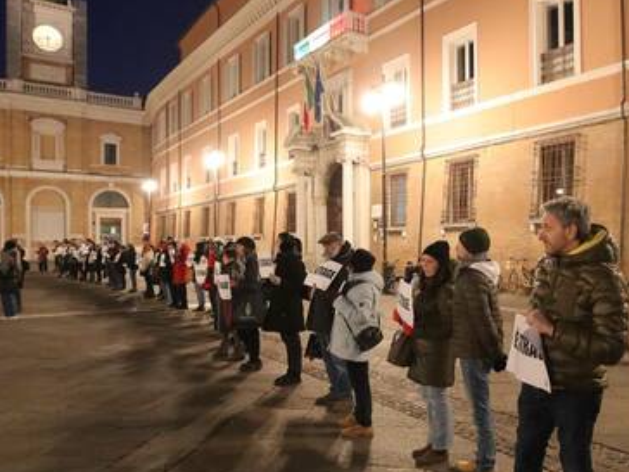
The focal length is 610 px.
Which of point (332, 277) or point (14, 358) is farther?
point (14, 358)

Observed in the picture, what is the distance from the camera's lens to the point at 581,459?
292cm

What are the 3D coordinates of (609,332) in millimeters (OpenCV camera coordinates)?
(1435, 472, 2829)

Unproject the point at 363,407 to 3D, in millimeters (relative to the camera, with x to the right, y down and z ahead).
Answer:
(454, 1548, 5497)

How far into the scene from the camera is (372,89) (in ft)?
69.6

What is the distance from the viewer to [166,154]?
45839 mm

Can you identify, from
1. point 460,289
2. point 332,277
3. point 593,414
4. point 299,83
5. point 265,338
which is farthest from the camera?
point 299,83

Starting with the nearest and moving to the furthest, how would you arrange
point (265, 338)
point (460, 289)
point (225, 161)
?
1. point (460, 289)
2. point (265, 338)
3. point (225, 161)

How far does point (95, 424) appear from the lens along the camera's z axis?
6.13m

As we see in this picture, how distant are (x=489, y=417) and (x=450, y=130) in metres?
14.4

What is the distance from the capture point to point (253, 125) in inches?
1220

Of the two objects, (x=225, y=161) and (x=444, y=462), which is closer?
(x=444, y=462)

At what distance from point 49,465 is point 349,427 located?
2.42m

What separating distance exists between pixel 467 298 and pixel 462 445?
1.70 metres

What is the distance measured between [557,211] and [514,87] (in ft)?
44.2

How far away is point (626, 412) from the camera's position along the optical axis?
5792 mm

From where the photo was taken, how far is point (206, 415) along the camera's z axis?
629 cm

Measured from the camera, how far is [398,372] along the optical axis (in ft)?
26.5

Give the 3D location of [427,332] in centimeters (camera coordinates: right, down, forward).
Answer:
(86, 73, 454)

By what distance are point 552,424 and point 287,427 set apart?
10.4 ft

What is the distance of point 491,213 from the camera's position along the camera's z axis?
614 inches

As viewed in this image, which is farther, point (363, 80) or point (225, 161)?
point (225, 161)

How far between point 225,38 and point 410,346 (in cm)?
3257
